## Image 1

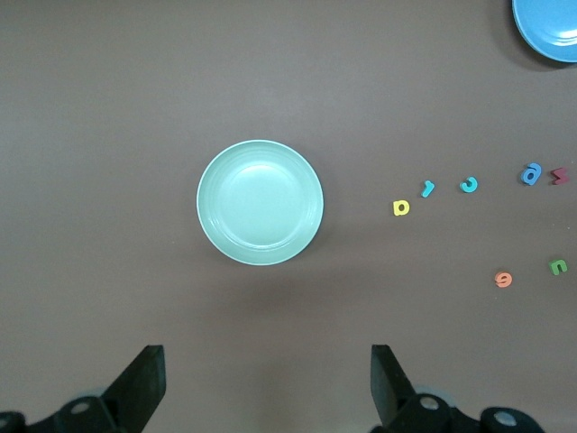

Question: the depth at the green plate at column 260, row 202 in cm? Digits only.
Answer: 56.4

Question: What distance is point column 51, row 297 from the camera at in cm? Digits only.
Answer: 59.8

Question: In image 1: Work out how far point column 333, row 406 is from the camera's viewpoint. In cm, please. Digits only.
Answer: 63.3

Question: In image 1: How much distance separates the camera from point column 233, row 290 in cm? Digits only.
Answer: 59.6

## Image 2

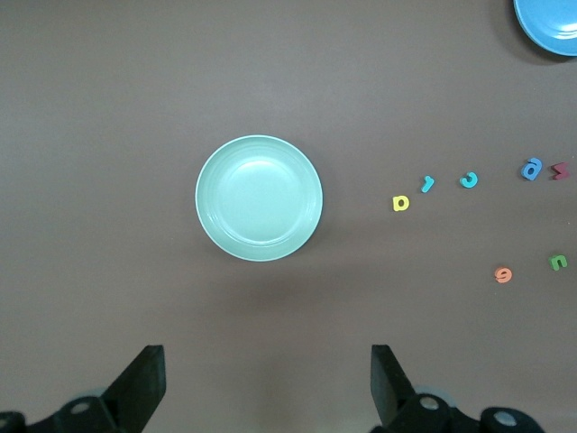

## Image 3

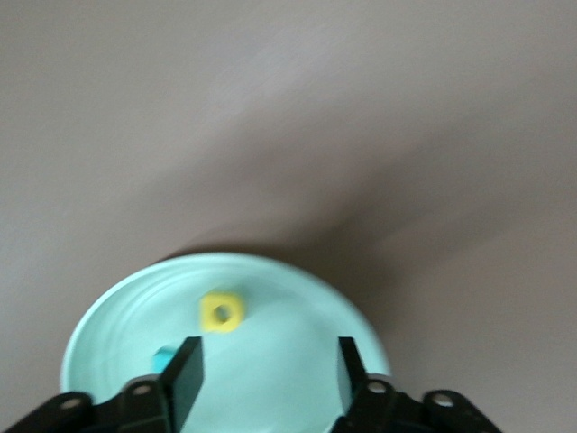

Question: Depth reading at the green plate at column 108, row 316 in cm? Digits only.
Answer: 20.5

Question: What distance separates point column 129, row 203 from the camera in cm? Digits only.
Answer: 20.5

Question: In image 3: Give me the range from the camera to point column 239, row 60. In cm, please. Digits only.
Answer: 18.4

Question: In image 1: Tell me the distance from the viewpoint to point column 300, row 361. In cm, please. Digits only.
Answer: 61.9

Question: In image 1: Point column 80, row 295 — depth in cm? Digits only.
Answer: 59.7

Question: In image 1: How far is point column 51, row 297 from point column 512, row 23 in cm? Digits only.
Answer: 87.0

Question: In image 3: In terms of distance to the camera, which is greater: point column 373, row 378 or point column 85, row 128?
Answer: point column 85, row 128

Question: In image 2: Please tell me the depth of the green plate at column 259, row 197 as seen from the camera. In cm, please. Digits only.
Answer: 56.1

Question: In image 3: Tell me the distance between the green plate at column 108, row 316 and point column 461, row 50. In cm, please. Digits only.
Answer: 24.7

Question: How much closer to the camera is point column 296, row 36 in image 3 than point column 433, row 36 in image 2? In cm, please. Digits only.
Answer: 34.5

